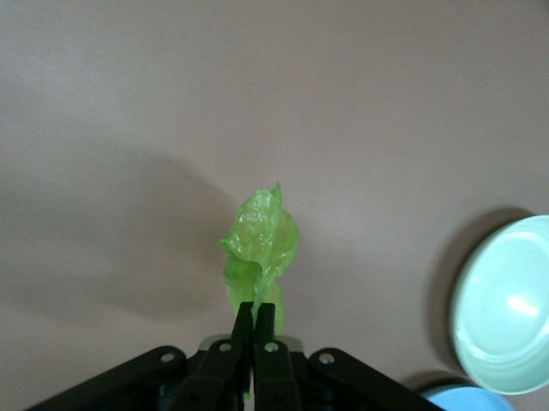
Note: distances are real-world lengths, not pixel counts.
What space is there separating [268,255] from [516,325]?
36.5cm

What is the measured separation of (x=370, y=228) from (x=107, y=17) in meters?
0.274

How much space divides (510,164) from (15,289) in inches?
18.49

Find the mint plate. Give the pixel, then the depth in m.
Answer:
(505, 318), 0.367 m

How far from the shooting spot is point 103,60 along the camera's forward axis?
0.786 ft

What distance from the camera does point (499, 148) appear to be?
348 mm

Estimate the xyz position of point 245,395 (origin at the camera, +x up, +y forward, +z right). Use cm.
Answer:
(-7.8, 13.7, -1.3)

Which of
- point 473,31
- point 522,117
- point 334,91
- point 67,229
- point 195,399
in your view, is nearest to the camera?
point 195,399

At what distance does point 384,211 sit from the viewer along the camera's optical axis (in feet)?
1.046

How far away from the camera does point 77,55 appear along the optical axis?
0.235 meters

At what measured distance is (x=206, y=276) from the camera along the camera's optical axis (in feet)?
0.912

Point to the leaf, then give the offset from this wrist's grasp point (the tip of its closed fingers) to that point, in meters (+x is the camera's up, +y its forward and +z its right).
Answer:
[262,244], offset (0.045, -0.002, 0.003)

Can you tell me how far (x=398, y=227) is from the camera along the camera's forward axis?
325 mm

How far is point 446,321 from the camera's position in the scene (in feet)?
1.169

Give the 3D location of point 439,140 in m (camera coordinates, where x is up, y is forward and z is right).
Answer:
(0.068, 0.326, 0.160)

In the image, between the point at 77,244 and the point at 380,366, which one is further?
the point at 380,366

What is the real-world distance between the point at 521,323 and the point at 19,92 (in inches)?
20.61

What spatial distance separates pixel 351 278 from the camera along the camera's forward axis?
31.8 centimetres

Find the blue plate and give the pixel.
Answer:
(463, 401)

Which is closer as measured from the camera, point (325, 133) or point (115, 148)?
point (115, 148)
